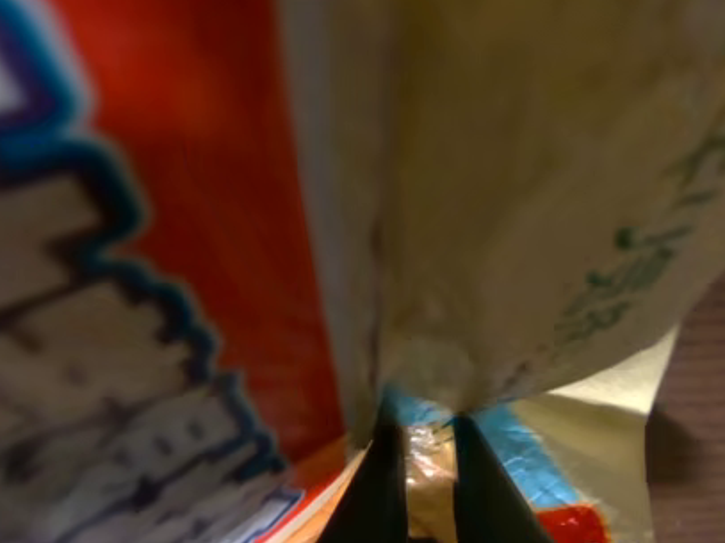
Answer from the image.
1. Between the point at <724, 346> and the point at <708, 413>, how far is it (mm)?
~16 mm
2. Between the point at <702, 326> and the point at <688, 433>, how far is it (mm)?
~26 mm
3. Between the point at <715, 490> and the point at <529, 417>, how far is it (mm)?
~47 mm
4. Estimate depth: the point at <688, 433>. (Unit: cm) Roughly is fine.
~10 cm
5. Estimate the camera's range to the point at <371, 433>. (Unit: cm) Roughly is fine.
~10 cm
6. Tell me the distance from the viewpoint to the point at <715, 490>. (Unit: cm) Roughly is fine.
~11 cm
